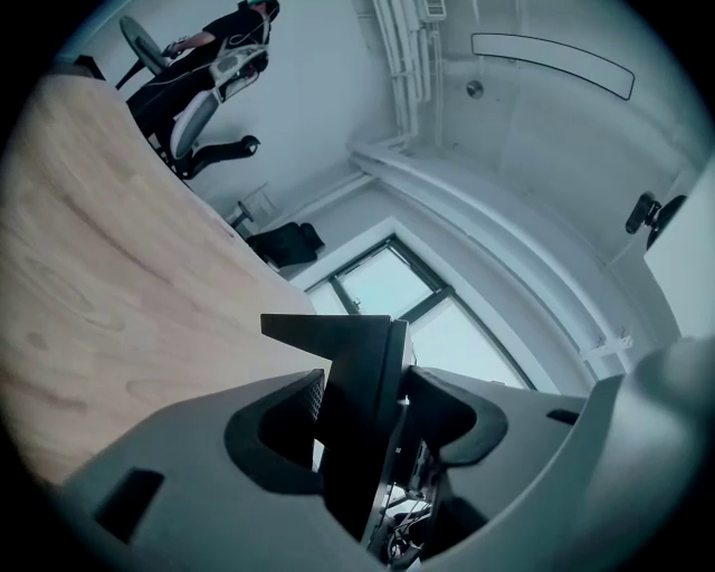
How far back from the lens is the spot at pixel (318, 172)? Answer: 2.03 m.
By what amount is the spot at pixel (286, 169) deeper than the spot at pixel (478, 228)? Answer: 0.68 m.
Camera distance of the spot at pixel (411, 161)? Answer: 1.31 m.
Between the spot at pixel (205, 279) and the spot at pixel (478, 228), what's the distance? Answer: 1.53 m.
